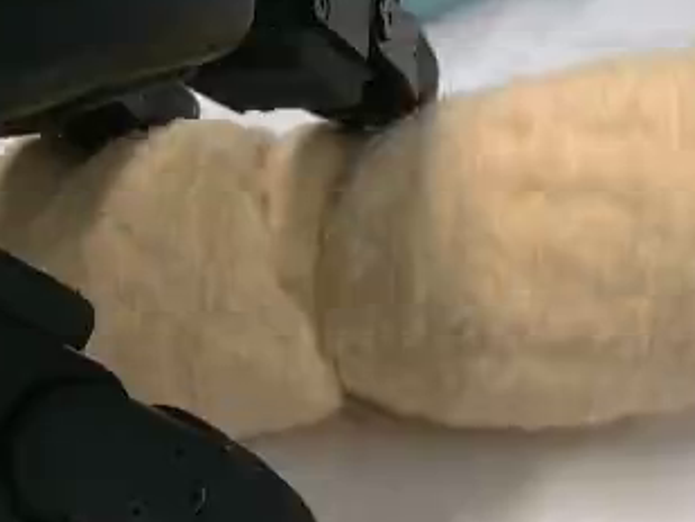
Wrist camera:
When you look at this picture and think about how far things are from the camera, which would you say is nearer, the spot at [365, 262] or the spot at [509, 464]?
the spot at [365, 262]
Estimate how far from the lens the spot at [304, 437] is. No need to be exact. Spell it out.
nineteen centimetres
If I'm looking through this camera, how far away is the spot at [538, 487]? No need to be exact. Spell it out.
seventeen centimetres
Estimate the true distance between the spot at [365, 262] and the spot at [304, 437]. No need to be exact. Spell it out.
six centimetres
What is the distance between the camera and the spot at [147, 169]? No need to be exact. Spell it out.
fifteen centimetres
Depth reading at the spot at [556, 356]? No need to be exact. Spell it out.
fifteen centimetres
